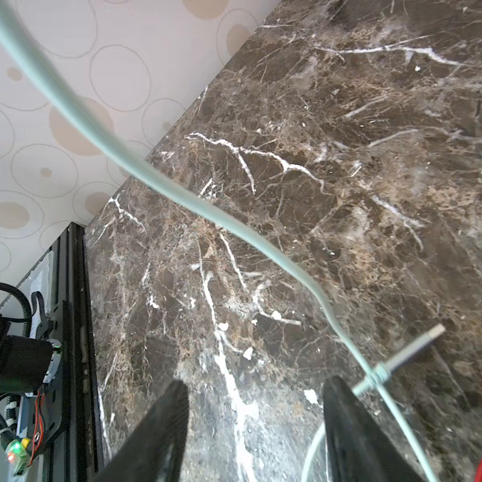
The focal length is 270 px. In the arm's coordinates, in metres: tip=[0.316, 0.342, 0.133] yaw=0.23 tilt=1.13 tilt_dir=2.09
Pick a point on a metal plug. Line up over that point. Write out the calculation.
Metal plug: at (413, 346)
Going straight down, the gripper lands at: (346, 408)
Error right in the image ≈ 0.050 m
Error up in the image ≈ 0.030 m
Image right, in the arm's axes = (cos(yaw), sin(yaw)) = (cos(0.23), sin(0.23)) = (0.974, 0.228)
Image up, in the arm's axes = (-sin(yaw), cos(yaw)) = (-0.228, 0.974)
Move = error right × image right + error up × image up = 0.050 × (0.974, 0.228) + 0.030 × (-0.228, 0.974) = (0.042, 0.041) m
Target = tip + move = (0.316, 0.342) + (0.042, 0.041) = (0.358, 0.383) m
Length of the move = √(0.042² + 0.041²) = 0.059 m
Lined up before the move (within 0.02 m)? 0.059 ≥ 0.02, so no
